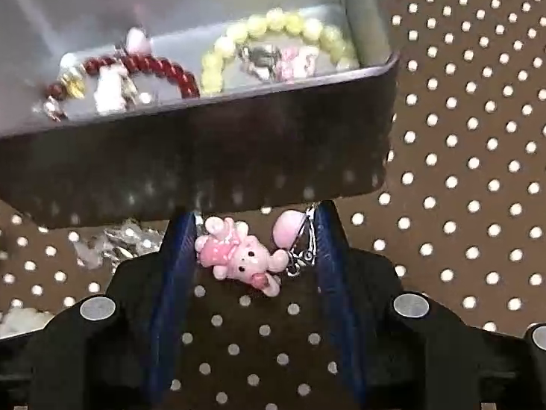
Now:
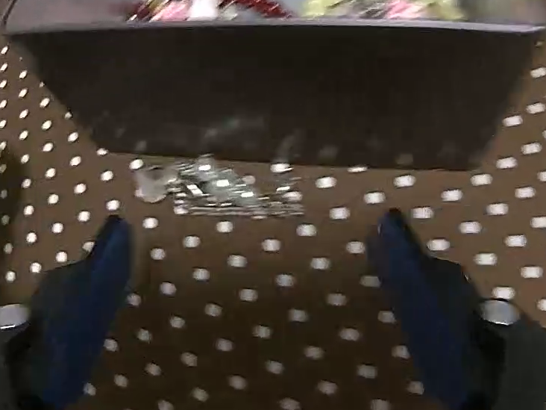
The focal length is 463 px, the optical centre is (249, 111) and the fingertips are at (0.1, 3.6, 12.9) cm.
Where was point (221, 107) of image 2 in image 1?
[135, 178]
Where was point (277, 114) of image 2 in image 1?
[185, 175]
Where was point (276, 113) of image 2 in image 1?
[184, 174]
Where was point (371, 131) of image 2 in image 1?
[274, 174]
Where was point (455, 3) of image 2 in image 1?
[339, 35]
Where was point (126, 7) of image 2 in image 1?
[42, 88]
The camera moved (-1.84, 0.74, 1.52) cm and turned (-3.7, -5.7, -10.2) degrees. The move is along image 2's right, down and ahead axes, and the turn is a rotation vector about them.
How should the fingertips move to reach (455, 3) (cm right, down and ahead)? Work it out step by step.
In image 1: (339, 35)
Lens distortion: too large to triangulate
Depth by eye ≈ 17.1 cm
Right of the camera ≈ 8.3 cm
Down from the camera ≈ -4.4 cm
Offset = (right, down, depth) - fingertips = (8.3, -4.4, 17.1) - (0.1, 3.6, 12.9) = (8.2, -8.0, 4.2) cm
Is that point where the fingertips would close? no
